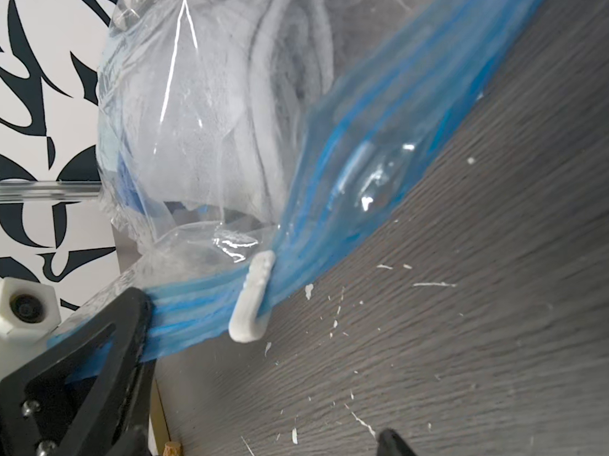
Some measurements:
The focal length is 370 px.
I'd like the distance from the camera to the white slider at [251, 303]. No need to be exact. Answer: Roughly 12 centimeters.
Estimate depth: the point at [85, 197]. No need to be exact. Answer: Maybe 86 centimeters.
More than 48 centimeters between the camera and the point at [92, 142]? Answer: yes
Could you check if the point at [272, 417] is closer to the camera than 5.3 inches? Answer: no
